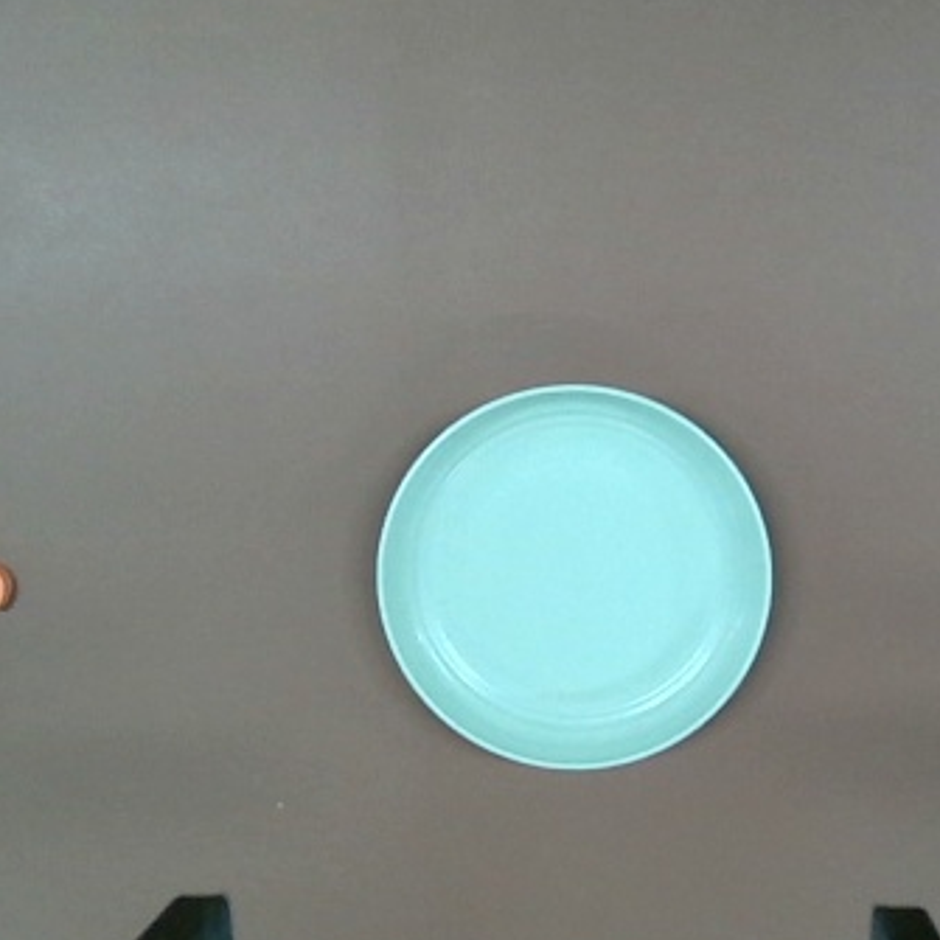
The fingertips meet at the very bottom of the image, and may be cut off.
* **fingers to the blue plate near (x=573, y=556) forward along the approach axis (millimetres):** 405
